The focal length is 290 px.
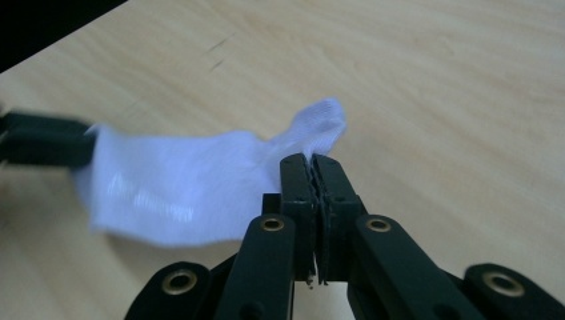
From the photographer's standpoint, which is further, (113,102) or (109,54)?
(109,54)

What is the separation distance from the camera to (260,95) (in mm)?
216

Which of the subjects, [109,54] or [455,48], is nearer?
[455,48]

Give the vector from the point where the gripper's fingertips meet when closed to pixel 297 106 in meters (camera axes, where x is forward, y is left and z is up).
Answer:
(0.094, -0.002, 0.045)

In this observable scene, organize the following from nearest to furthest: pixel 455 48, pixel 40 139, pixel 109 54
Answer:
pixel 40 139, pixel 455 48, pixel 109 54

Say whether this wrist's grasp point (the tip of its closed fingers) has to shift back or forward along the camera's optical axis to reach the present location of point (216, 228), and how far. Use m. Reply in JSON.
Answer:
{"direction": "forward", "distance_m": 0.035}

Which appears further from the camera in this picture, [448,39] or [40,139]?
[448,39]

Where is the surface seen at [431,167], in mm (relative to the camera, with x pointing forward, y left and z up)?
(170, -88, -5)

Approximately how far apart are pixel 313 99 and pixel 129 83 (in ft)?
0.505

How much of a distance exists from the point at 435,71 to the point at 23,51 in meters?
0.392

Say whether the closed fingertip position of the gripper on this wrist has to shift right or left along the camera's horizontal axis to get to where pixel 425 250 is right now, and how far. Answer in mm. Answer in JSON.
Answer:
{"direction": "right", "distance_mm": 64}

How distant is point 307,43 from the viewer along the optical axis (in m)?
0.243

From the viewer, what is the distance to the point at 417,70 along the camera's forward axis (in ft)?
0.698

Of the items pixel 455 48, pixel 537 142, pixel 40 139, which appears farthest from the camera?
pixel 455 48

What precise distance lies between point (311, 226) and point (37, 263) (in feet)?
0.574

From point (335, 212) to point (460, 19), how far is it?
0.817ft

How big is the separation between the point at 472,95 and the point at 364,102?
7.2 centimetres

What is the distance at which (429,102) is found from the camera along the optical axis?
0.196 meters

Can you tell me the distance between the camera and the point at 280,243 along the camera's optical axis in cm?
6.4

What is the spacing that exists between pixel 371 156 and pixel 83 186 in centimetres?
17.0

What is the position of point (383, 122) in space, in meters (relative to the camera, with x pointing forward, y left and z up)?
(0.191, -0.067, 0.025)

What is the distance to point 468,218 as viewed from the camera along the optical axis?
15.2 cm

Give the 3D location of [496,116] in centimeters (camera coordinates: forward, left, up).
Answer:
(18.4, -13.7, 2.7)

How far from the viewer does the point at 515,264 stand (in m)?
0.137

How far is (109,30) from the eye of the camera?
11.31 inches

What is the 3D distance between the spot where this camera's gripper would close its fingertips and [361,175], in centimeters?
7.1

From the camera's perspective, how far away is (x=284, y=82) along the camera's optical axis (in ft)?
0.724
